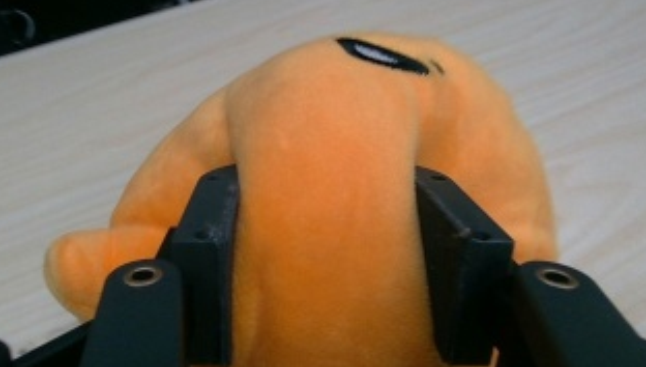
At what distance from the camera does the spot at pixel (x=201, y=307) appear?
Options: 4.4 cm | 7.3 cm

7.3 cm

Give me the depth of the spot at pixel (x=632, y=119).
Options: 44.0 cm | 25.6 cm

25.6 cm

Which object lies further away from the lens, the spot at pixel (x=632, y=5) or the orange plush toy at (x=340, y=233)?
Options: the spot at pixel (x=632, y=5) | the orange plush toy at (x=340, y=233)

the spot at pixel (x=632, y=5)

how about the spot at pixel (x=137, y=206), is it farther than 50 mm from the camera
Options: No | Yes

Yes

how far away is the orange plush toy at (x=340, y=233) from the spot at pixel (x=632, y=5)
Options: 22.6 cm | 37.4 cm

37.4 cm

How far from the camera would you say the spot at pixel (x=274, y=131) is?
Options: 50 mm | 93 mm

93 mm

